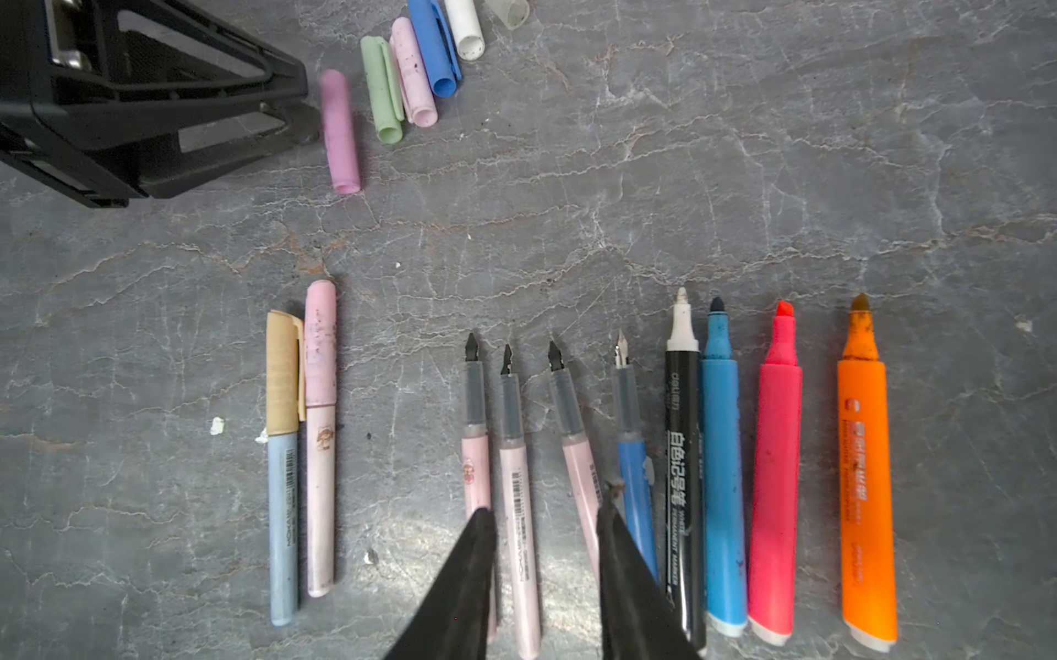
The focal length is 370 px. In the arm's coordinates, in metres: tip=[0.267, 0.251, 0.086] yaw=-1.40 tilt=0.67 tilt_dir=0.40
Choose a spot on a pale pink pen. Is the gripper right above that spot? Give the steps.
Pale pink pen: at (518, 502)
Going straight down, the gripper lands at: (566, 477)
Gap right in the picture ~ -0.020 m
Gap up in the picture ~ -0.010 m
Picture right, in the arm's axes = (cos(yaw), sin(yaw)) = (cos(-1.40), sin(-1.40)) = (0.170, -0.985)
Picture up, in the arm's axes = (-sin(yaw), cos(yaw)) = (0.985, 0.170)
Move = gap right * picture right + gap up * picture up = -0.020 * (0.170, -0.985) + (-0.010) * (0.985, 0.170) = (-0.013, 0.018) m
New position = tip + move = (0.267, 0.251) + (-0.013, 0.018) = (0.254, 0.269) m
Distance to move = sqrt((-0.013)**2 + 0.018**2) = 0.022 m
Lined up (within 0.02 m)? 0.022 >= 0.02, so no
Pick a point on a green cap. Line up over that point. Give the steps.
Green cap: at (381, 91)
Going straight down, the gripper lands at: (566, 477)
Gap right in the picture ~ -0.096 m
Gap up in the picture ~ 0.179 m
Picture right, in the arm's axes = (cos(yaw), sin(yaw)) = (cos(-1.40), sin(-1.40)) = (0.170, -0.985)
Picture up, in the arm's axes = (-sin(yaw), cos(yaw)) = (0.985, 0.170)
Move = gap right * picture right + gap up * picture up = -0.096 * (0.170, -0.985) + 0.179 * (0.985, 0.170) = (0.160, 0.125) m
New position = tip + move = (0.267, 0.251) + (0.160, 0.125) = (0.427, 0.376) m
Distance to move = sqrt(0.160**2 + 0.125**2) = 0.203 m
Lined up already (within 0.02 m)? 0.203 >= 0.02, so no
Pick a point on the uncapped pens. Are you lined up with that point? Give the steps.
Uncapped pens: at (720, 457)
Going straight down, the gripper lands at: (566, 477)
Gap right in the picture ~ 0.062 m
Gap up in the picture ~ 0.011 m
Picture right, in the arm's axes = (cos(yaw), sin(yaw)) = (cos(-1.40), sin(-1.40)) = (0.170, -0.985)
Picture up, in the arm's axes = (-sin(yaw), cos(yaw)) = (0.985, 0.170)
Move = gap right * picture right + gap up * picture up = 0.062 * (0.170, -0.985) + 0.011 * (0.985, 0.170) = (0.021, -0.059) m
New position = tip + move = (0.267, 0.251) + (0.021, -0.059) = (0.288, 0.192) m
Distance to move = sqrt(0.021**2 + (-0.059)**2) = 0.063 m
Lined up (within 0.02 m)? 0.063 >= 0.02, so no
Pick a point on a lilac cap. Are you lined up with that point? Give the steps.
Lilac cap: at (340, 131)
Going straight down, the gripper lands at: (566, 477)
Gap right in the picture ~ -0.120 m
Gap up in the picture ~ 0.162 m
Picture right, in the arm's axes = (cos(yaw), sin(yaw)) = (cos(-1.40), sin(-1.40)) = (0.170, -0.985)
Picture up, in the arm's axes = (-sin(yaw), cos(yaw)) = (0.985, 0.170)
Move = gap right * picture right + gap up * picture up = -0.120 * (0.170, -0.985) + 0.162 * (0.985, 0.170) = (0.139, 0.146) m
New position = tip + move = (0.267, 0.251) + (0.139, 0.146) = (0.406, 0.397) m
Distance to move = sqrt(0.139**2 + 0.146**2) = 0.202 m
Lined up (within 0.02 m)? 0.202 >= 0.02, so no
